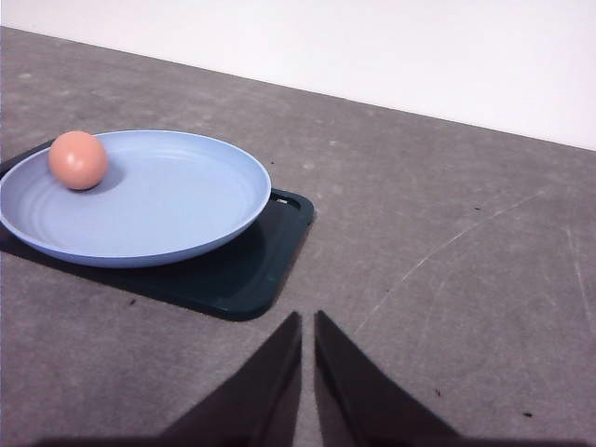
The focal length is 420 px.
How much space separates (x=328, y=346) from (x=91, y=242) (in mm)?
258

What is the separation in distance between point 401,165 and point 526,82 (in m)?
0.29

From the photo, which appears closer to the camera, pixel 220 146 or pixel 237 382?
pixel 237 382

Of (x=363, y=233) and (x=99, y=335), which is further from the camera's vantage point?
(x=363, y=233)

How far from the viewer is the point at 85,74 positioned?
0.61 metres

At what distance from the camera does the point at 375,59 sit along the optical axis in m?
0.68

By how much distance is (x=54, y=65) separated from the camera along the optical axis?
0.62 meters

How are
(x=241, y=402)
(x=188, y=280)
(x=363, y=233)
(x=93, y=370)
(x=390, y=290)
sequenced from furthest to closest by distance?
(x=363, y=233) > (x=390, y=290) > (x=188, y=280) > (x=93, y=370) > (x=241, y=402)

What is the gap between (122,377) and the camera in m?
0.23

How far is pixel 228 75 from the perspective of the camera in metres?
0.72

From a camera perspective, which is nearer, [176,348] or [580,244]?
[176,348]

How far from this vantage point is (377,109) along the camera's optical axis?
2.287 ft

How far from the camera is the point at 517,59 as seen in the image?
0.64m

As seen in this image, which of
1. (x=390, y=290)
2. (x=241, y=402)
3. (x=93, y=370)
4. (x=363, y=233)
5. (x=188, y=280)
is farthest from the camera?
(x=363, y=233)

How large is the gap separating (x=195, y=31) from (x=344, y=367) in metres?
0.74

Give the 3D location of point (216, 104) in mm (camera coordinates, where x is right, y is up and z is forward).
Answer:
(-126, 166, 595)

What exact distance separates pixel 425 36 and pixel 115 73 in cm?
47.5

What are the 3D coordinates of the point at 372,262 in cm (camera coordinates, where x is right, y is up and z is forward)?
(5.4, -3.3, 34.7)

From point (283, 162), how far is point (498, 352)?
29.2cm

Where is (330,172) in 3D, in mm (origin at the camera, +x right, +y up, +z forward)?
(27, 56, 473)

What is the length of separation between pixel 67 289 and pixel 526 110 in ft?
2.23

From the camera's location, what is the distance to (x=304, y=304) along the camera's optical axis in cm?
29.3

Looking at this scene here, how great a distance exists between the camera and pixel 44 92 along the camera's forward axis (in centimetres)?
53.4
